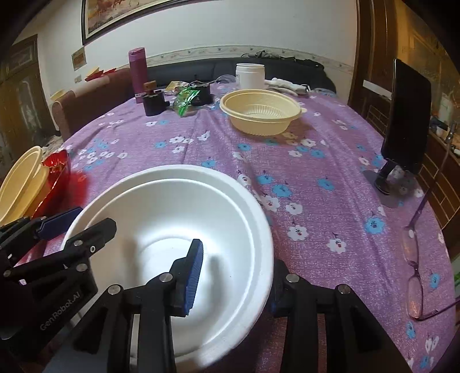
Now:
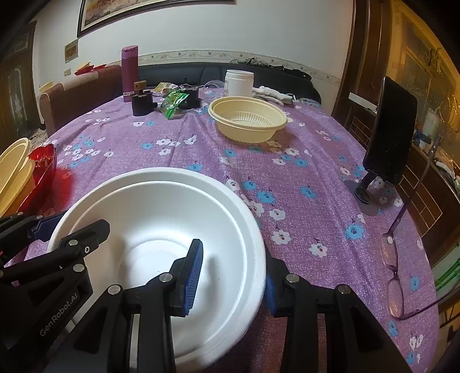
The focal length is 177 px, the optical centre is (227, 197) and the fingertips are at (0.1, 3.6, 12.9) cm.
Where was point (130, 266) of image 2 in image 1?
[142, 266]
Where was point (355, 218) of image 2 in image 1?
[375, 211]
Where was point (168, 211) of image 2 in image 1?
[180, 209]
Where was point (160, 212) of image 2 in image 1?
[171, 210]
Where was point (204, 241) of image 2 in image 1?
[210, 239]
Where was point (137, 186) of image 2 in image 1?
[147, 185]
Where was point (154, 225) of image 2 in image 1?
[166, 223]
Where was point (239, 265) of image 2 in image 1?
[247, 264]
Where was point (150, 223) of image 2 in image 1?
[162, 222]
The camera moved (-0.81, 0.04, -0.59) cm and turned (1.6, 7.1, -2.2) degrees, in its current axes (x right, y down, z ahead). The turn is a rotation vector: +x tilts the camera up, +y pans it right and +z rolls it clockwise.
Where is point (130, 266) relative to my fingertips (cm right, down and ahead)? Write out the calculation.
Same point in image 1: (142, 266)
Lens distortion: too large to triangulate
Depth: about 12.8 cm
Right of the camera: about -8.4 cm
Down from the camera: about 6.0 cm
Offset = (right, down, depth) - fingertips = (-8.4, 6.0, 12.8) - (0.1, 3.6, 12.9) = (-8.5, 2.4, -0.1) cm
Between the fingers? no
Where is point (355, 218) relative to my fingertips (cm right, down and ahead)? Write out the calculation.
Same point in image 1: (375, 211)
Lens distortion: too large to triangulate
Depth: about 16.9 cm
Right of the camera: about 15.3 cm
Down from the camera: about 2.5 cm
Offset = (right, down, depth) - fingertips = (15.3, 2.5, 16.9) - (0.1, 3.6, 12.9) = (15.2, -1.1, 4.0) cm
Between the fingers? no
